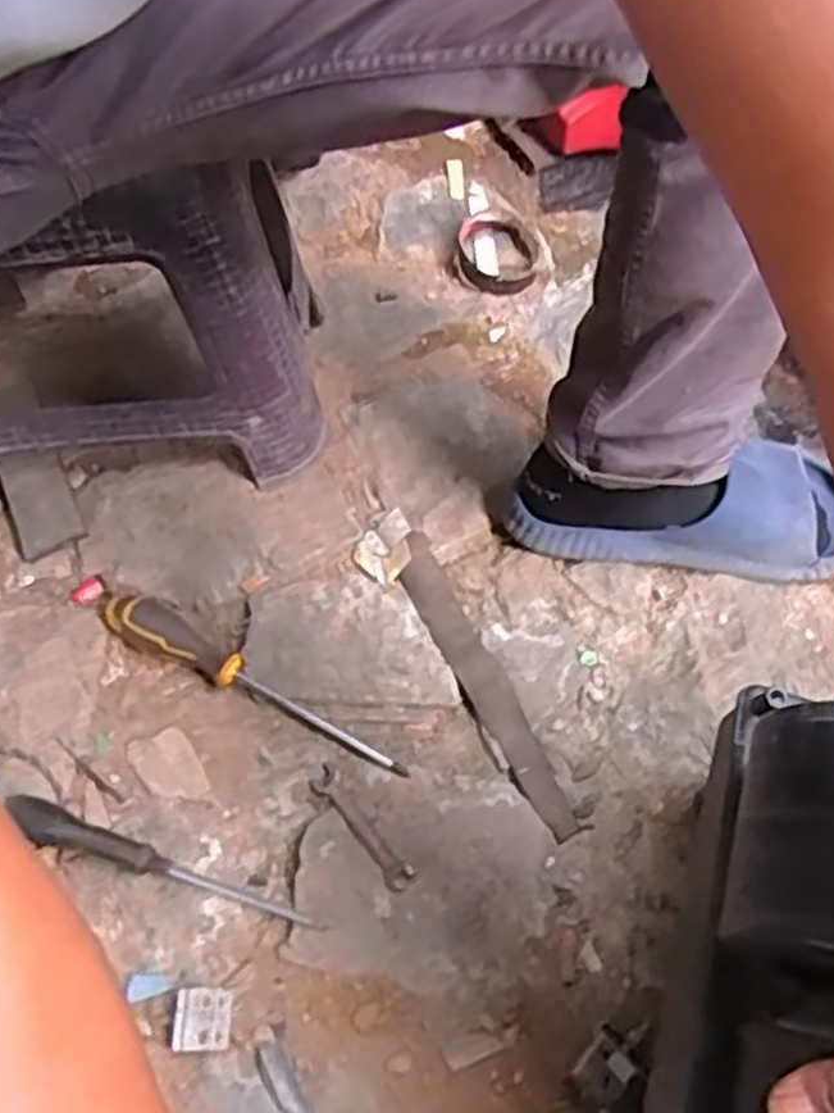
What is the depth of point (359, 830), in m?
0.664
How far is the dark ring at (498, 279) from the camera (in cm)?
94.4
